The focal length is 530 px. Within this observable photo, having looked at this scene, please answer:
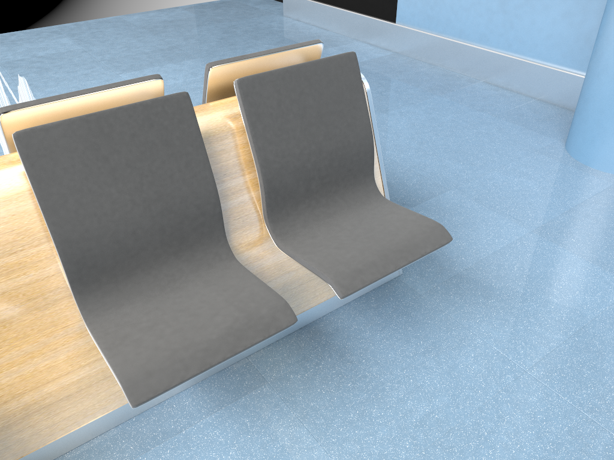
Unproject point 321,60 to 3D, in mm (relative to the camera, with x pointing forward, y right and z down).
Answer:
(1820, 50, -582)

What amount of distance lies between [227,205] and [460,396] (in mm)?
992

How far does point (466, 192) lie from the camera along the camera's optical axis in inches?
111

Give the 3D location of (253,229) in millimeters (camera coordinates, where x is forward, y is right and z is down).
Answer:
(1839, -186, -1)

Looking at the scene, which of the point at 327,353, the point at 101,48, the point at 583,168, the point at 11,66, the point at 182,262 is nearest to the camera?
the point at 182,262

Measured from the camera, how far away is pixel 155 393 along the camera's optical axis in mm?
1302

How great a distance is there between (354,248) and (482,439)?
70 centimetres

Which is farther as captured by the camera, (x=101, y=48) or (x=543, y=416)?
(x=101, y=48)

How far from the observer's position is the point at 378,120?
11.8ft

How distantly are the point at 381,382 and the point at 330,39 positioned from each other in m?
4.21

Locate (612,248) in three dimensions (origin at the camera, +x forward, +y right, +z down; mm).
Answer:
(2401, 1379, 83)

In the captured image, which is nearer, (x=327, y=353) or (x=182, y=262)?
(x=182, y=262)

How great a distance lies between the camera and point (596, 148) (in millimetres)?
2962

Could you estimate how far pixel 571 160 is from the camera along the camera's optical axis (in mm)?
3103

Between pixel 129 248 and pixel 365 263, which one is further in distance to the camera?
pixel 365 263

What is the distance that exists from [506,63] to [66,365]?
3678 mm

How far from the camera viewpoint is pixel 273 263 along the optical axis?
1904 millimetres

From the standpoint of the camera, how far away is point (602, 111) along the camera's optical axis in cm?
287

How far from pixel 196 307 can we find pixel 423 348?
86cm

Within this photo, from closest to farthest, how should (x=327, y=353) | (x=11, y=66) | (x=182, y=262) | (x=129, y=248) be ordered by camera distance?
1. (x=129, y=248)
2. (x=182, y=262)
3. (x=327, y=353)
4. (x=11, y=66)

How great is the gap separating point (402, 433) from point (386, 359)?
297 millimetres

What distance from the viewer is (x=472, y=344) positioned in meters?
1.93

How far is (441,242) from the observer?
70.8 inches
